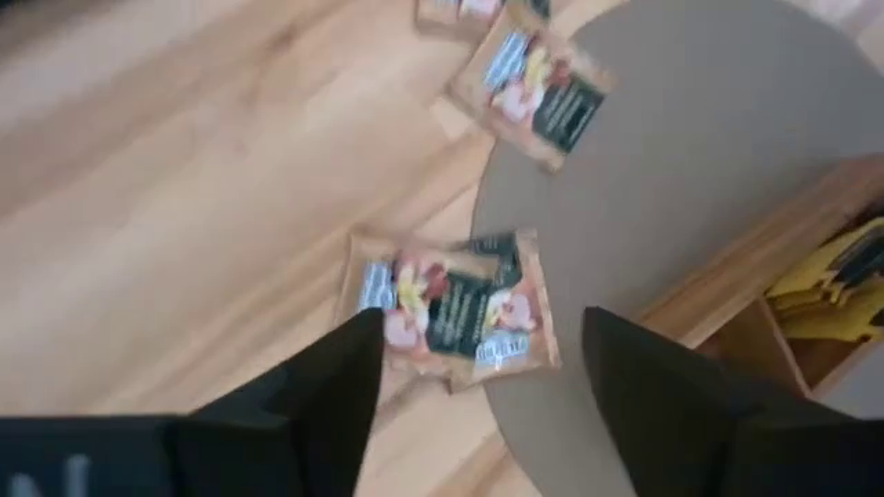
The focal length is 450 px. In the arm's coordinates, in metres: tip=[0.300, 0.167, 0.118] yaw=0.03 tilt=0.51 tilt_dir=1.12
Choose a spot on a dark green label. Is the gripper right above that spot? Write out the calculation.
Dark green label: at (572, 98)
Where the gripper would land: (405, 313)
Error right in the picture ≈ 0.092 m
Error up in the picture ≈ 0.120 m
Picture right, in the arm's axes = (cos(yaw), sin(yaw)) = (cos(0.03), sin(0.03)) = (1.000, 0.030)
Picture up, in the arm's axes = (-sin(yaw), cos(yaw)) = (-0.030, 1.000)
Move = error right × picture right + error up × picture up = 0.092 × (1.000, 0.030) + 0.120 × (-0.030, 1.000) = (0.088, 0.123) m
Goal = tip + move = (0.300, 0.167) + (0.088, 0.123) = (0.388, 0.290) m
Distance to move = √(0.088² + 0.123²) = 0.151 m
Lined up (within 0.02 m)? 0.151 ≥ 0.02, so no
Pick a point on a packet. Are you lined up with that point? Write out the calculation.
Packet: at (532, 87)
Where the gripper would land: (405, 313)
Error right in the picture ≈ 0.067 m
Error up in the picture ≈ 0.123 m
Picture right, in the arm's axes = (cos(yaw), sin(yaw)) = (cos(0.03), sin(0.03)) = (1.000, 0.030)
Picture up, in the arm's axes = (-sin(yaw), cos(yaw)) = (-0.030, 1.000)
Move = error right × picture right + error up × picture up = 0.067 × (1.000, 0.030) + 0.123 × (-0.030, 1.000) = (0.063, 0.125) m
Goal = tip + move = (0.300, 0.167) + (0.063, 0.125) = (0.363, 0.292) m
Distance to move = √(0.063² + 0.125²) = 0.140 m
Lined up (within 0.02 m)? 0.140 ≥ 0.02, so no
